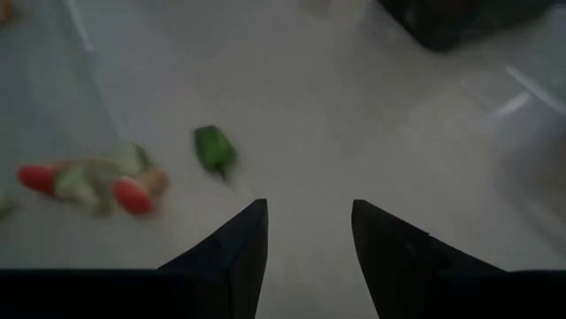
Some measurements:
pixel (448, 218) depth value	19.8 cm
pixel (454, 97) distance from lens	25.2 cm
camera range to pixel (70, 45)	27.9 cm
camera range to pixel (524, 89)	25.9 cm
pixel (448, 135) z-depth	23.2 cm
